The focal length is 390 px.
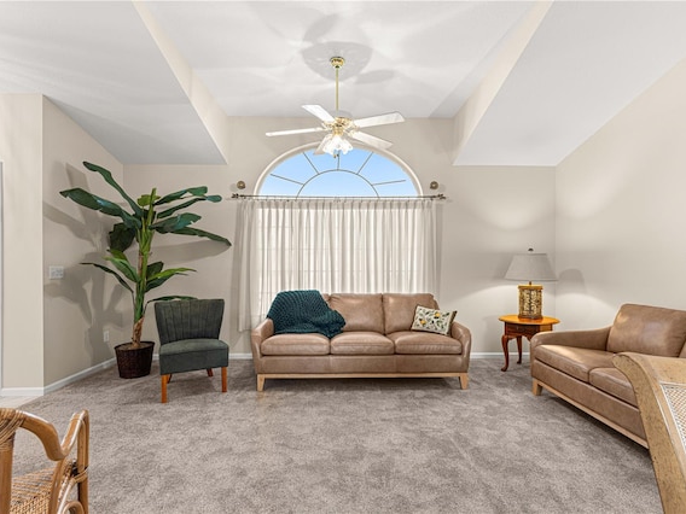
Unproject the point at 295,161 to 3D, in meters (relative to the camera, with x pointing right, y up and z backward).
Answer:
(-0.65, 1.30, -5.36)

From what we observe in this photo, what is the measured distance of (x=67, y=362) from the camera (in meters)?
4.07

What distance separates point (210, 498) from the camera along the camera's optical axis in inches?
81.8

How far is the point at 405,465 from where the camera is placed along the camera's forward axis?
241 cm

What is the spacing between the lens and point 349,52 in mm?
3576

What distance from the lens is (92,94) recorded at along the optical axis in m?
3.77

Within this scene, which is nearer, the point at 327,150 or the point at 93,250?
the point at 327,150

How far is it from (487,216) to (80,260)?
16.1 ft

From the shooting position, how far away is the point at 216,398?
3.61 meters

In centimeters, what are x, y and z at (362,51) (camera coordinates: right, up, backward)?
(18, 186, -356)

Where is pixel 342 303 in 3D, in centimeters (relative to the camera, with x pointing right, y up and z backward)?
(-1, -55, -464)

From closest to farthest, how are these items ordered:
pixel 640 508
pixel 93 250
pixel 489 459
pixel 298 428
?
pixel 640 508 → pixel 489 459 → pixel 298 428 → pixel 93 250

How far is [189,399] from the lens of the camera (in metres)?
3.58

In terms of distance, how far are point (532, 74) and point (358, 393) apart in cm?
330

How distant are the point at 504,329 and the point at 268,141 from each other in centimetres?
387

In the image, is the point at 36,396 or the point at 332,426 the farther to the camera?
the point at 36,396

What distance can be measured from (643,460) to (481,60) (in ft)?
11.3

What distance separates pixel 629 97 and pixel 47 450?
4944 mm

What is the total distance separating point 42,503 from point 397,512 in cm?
149

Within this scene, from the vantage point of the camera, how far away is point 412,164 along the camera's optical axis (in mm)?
5249

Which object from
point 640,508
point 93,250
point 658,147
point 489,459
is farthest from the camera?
point 93,250

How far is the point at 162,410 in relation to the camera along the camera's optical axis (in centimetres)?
332
